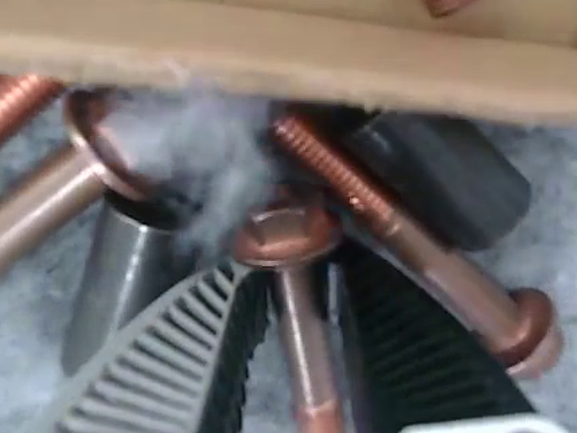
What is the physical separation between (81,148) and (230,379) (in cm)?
4.4

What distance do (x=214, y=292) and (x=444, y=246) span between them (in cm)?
4.3

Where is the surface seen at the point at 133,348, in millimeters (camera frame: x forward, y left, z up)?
(97, 24, -20)

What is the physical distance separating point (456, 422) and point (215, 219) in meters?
0.053

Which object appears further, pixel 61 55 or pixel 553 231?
pixel 553 231

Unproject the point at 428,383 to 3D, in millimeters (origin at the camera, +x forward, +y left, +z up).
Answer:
(89, -21, -25)

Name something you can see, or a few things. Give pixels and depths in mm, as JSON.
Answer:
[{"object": "bolt", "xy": [304, 378], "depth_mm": 115}]

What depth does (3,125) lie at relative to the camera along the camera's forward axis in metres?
0.098

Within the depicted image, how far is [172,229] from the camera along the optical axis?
0.348ft

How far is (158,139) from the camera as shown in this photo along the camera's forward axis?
0.102 m

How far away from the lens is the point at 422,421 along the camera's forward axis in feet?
0.273

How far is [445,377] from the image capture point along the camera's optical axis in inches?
3.52

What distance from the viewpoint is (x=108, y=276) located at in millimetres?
106

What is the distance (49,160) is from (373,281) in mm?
59

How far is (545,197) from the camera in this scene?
11.7cm

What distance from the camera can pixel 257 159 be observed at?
0.107 metres

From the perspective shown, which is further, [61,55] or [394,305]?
[394,305]
